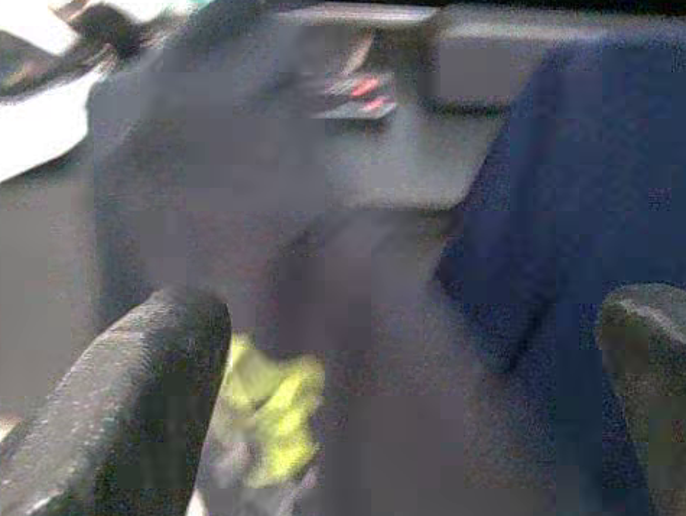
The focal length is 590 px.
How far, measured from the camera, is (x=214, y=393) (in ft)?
0.322

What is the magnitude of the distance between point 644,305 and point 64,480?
0.260 ft

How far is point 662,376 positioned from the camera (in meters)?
0.078

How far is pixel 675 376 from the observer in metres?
0.074

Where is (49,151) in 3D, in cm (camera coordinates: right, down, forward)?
(-21.9, -8.0, 45.5)

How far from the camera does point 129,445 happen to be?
0.206 feet

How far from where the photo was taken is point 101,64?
531 millimetres

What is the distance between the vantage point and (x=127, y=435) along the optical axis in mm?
63

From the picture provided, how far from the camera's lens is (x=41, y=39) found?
52.8cm

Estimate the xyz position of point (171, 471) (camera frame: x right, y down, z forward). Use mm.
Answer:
(-22, 27, 74)

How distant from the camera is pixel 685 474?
0.073 metres

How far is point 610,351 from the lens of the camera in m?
0.096

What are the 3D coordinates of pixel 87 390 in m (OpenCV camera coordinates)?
(-0.028, 0.015, 0.066)
